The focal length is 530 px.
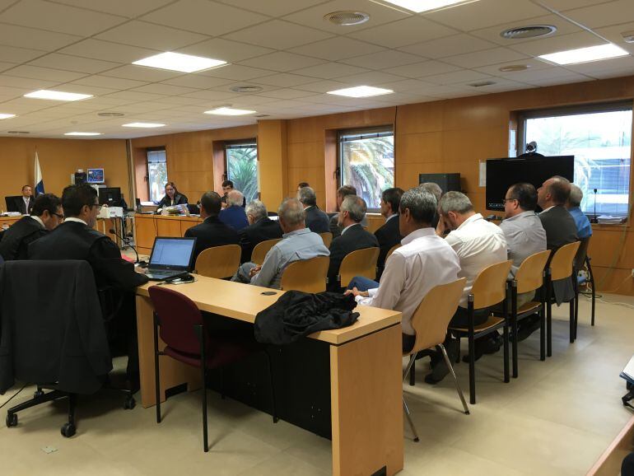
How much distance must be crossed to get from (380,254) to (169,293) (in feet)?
8.56

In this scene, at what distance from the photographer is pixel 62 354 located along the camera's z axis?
279 cm

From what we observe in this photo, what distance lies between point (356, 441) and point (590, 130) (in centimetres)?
606

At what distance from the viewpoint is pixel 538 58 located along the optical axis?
16.8 ft

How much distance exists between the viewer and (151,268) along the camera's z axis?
11.9 feet

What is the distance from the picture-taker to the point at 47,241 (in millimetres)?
3018

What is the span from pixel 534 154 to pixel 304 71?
3096mm

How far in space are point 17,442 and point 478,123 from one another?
658 cm

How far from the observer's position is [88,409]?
3.23 meters

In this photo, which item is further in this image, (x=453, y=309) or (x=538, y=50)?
(x=538, y=50)

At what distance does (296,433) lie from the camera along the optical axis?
2885mm

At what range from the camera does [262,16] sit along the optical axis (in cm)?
364

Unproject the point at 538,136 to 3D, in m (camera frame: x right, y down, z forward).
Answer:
(3.03, -1.39, 7.23)

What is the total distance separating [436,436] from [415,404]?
41 centimetres

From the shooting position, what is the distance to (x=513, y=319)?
368 cm

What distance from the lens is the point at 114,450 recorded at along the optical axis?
8.99ft

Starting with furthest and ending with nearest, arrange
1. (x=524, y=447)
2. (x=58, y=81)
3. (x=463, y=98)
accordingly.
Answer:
(x=463, y=98)
(x=58, y=81)
(x=524, y=447)

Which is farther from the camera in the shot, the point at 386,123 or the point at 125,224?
the point at 125,224

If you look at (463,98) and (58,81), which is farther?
(463,98)

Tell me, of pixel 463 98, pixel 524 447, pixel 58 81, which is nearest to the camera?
pixel 524 447

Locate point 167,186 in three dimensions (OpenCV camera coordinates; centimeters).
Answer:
(-298, -102, 1050)

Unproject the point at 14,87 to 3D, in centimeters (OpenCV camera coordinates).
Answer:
(-348, -173, 606)

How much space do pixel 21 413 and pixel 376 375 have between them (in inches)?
90.4
